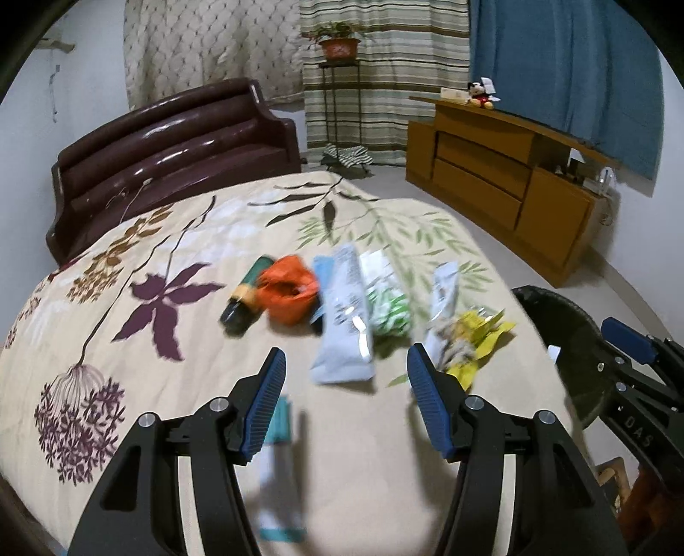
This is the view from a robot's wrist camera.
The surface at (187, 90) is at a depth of 138.7 cm.
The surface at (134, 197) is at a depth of 122.1 cm.
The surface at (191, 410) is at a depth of 13.8 cm.
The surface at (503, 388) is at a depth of 14.1 cm.
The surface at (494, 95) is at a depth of 104.3 cm.
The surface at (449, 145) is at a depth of 131.6 cm.
